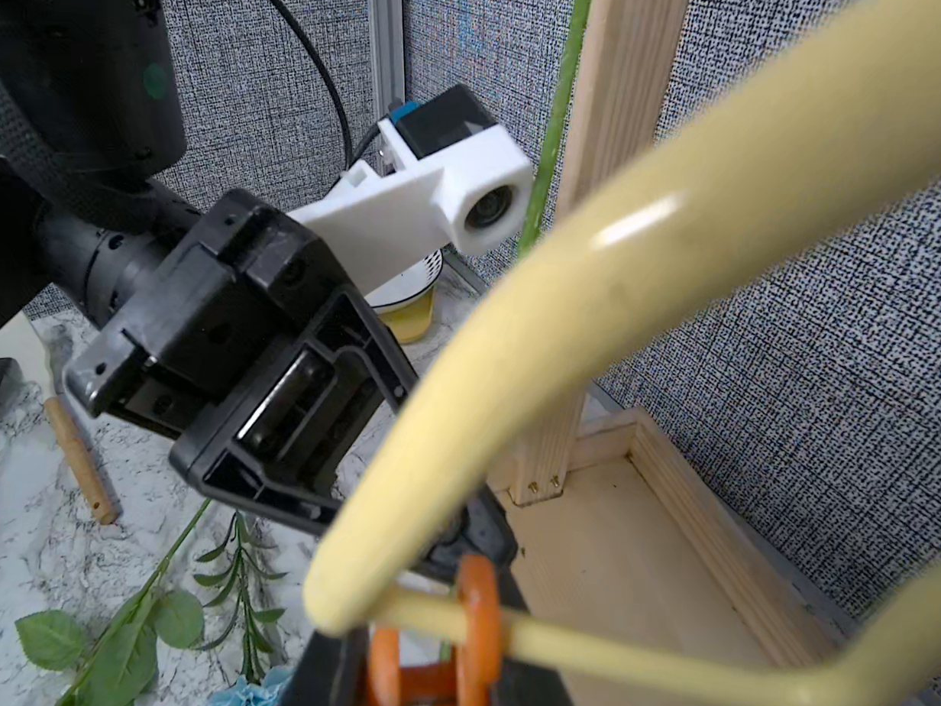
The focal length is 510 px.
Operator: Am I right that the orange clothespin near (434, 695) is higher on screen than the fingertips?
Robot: No.
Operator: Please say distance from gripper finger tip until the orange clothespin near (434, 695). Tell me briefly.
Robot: The separation between the fingertips and the orange clothespin near (434, 695) measures 1.5 centimetres.
